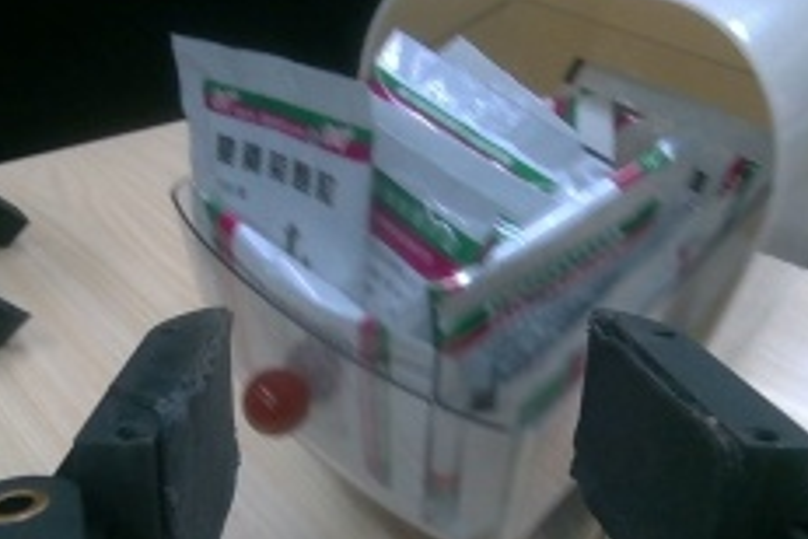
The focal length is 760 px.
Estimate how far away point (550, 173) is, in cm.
18.0
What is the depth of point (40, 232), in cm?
45.8
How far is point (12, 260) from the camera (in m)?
0.431
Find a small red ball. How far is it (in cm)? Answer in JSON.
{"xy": [274, 400], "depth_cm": 18.5}
